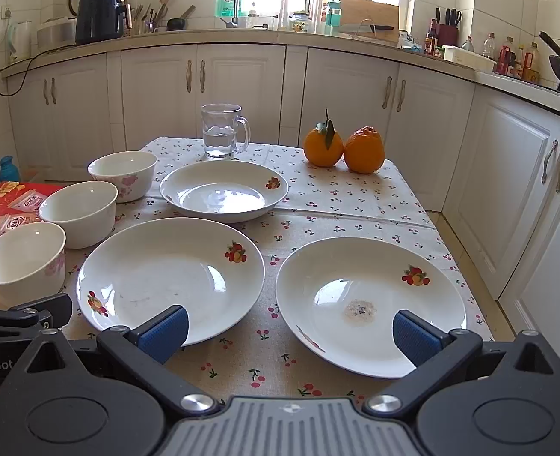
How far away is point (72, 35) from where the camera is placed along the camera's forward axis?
1202 mm

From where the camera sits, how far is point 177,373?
0.22 metres

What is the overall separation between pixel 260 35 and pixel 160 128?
0.61 m

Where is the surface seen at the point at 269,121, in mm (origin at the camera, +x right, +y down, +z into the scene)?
(-46, -454, 1313)

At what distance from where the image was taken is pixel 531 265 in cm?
76.7

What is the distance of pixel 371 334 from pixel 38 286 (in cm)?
31.1

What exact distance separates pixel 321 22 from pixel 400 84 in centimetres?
61.0

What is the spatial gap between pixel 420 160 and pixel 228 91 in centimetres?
90.2

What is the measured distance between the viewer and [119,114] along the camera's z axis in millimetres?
1309

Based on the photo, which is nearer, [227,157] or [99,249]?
[99,249]

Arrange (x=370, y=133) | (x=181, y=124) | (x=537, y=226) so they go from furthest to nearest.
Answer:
1. (x=181, y=124)
2. (x=537, y=226)
3. (x=370, y=133)

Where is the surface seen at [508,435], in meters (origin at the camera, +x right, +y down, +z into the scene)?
(0.040, 0.036, 0.036)

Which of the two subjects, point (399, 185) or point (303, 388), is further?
point (399, 185)

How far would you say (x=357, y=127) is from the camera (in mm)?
1293

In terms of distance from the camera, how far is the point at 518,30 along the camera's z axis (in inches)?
43.20

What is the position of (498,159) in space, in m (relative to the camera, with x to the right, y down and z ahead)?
(0.820, -0.265, 0.983)

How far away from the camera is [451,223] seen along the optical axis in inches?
53.07

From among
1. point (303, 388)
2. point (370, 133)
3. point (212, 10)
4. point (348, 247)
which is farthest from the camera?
point (212, 10)

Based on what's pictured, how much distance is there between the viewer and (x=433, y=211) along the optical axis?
148.2 cm

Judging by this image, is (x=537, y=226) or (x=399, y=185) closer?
(x=399, y=185)

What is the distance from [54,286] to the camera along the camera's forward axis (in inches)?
9.97

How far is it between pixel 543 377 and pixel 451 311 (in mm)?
246

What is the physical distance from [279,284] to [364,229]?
0.20 meters
